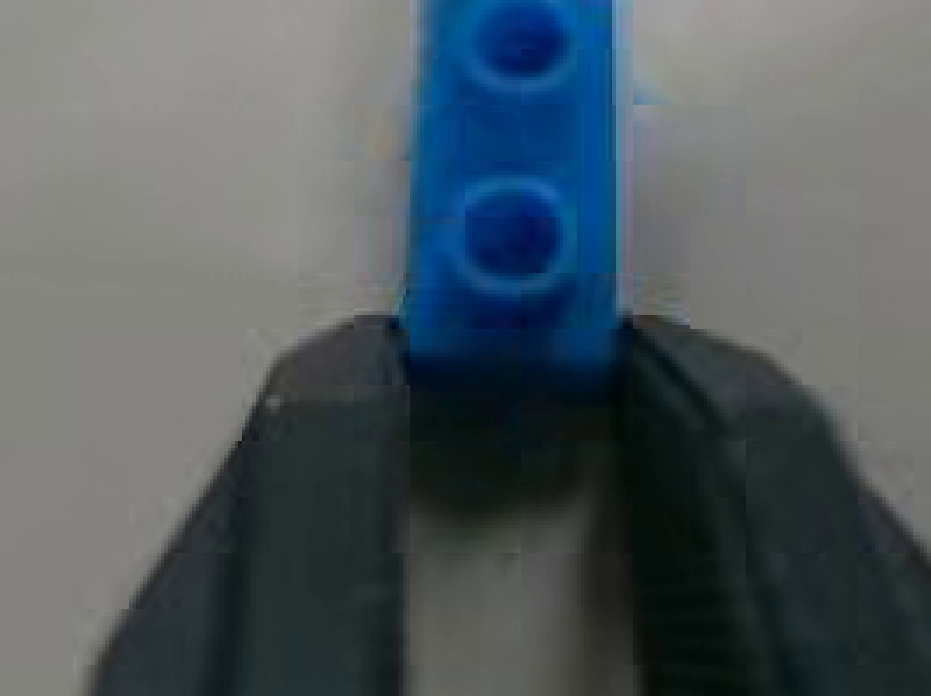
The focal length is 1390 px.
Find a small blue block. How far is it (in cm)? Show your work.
Position in the image: (516, 187)
Edge pixels: (414, 180), (617, 190)
Span in the image = √((617 - 414)² + (190 - 180)²) = 203 px
Actual span ≈ 1.4 cm
Depth = focal length · actual span / span in the image = 1390 · 1.4 / 203 = 9.6 cm
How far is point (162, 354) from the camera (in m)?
0.104
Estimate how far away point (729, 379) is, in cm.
8.0
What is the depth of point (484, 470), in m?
0.099
